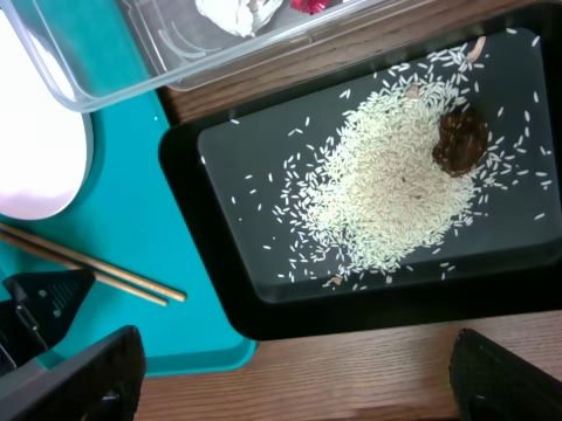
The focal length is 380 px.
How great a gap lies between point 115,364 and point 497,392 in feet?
0.258

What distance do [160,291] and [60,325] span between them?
0.089 m

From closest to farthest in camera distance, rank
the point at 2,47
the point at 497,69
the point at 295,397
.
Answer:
the point at 497,69 < the point at 2,47 < the point at 295,397

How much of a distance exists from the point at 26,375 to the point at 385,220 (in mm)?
485

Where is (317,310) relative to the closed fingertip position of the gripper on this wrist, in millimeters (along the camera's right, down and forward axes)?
(29, 52, 234)

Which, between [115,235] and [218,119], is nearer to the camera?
[218,119]

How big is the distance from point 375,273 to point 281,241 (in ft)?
0.269

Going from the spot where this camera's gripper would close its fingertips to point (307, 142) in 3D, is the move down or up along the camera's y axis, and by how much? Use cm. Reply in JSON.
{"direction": "up", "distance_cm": 8.6}

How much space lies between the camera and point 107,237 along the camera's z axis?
1.245 ft

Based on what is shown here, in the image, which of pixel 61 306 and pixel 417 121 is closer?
pixel 417 121

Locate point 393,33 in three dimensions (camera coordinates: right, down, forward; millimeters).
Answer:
(74, -116, 245)

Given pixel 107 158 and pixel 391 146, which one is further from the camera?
pixel 107 158

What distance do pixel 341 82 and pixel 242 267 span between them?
17.8cm

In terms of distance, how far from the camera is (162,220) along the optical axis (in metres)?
0.353

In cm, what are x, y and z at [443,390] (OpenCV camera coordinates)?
(14.6, 16.1, 33.4)

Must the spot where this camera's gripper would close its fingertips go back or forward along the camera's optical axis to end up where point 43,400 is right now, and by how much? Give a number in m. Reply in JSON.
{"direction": "back", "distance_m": 0.033}

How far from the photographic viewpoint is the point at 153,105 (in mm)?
304

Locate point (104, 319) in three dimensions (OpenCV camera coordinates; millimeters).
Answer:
(-193, 120, 424)

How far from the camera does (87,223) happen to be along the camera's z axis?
0.380m

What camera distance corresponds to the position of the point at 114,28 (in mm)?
290

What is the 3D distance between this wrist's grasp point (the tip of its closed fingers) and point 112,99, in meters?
0.172

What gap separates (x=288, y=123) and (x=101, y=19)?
163 millimetres

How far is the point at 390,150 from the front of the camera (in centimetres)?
27.0

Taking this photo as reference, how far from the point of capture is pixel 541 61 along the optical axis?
0.224 meters

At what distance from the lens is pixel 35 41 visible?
8.06 inches

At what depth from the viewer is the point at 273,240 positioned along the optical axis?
0.326 m

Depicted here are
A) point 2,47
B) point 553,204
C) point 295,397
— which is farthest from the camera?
point 295,397
